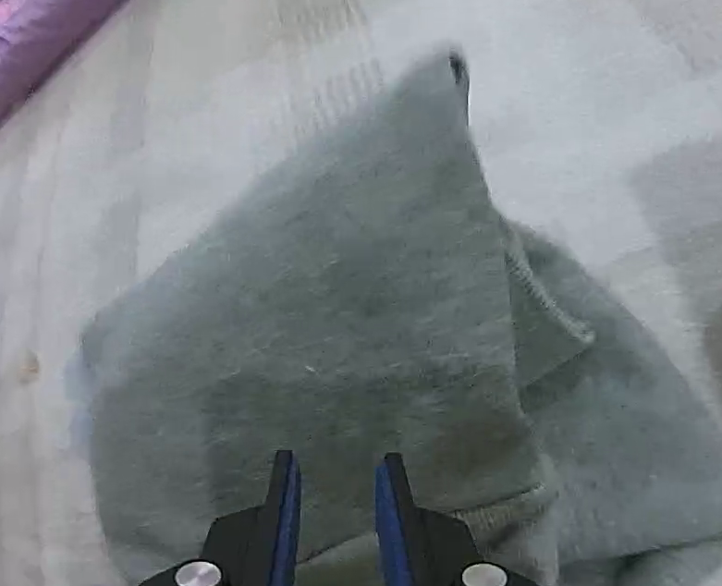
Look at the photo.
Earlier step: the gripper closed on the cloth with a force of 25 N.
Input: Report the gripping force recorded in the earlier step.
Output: 25 N
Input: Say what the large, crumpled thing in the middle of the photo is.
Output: It is a piece of soft grey-green fabric, probably a garment.
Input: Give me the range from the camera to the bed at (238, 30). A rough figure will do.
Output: 0.45 m
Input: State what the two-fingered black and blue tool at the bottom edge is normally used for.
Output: It is used for gripping and picking up objects.
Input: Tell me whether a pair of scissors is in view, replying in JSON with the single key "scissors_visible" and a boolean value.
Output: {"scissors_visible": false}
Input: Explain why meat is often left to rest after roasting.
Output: Resting lets the juices settle back through the meat, so less is lost when it is carved.
